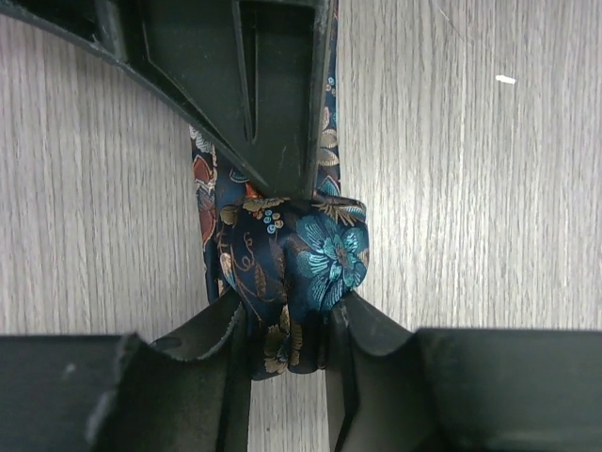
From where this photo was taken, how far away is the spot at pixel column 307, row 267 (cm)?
Approx. 10.8cm.
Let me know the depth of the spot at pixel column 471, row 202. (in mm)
Approx. 164mm.
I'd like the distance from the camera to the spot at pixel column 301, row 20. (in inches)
Approx. 4.0in.
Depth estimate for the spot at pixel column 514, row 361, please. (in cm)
Approx. 3.3cm.
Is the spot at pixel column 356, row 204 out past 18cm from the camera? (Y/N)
N.
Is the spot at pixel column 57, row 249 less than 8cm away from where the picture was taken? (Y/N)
N.
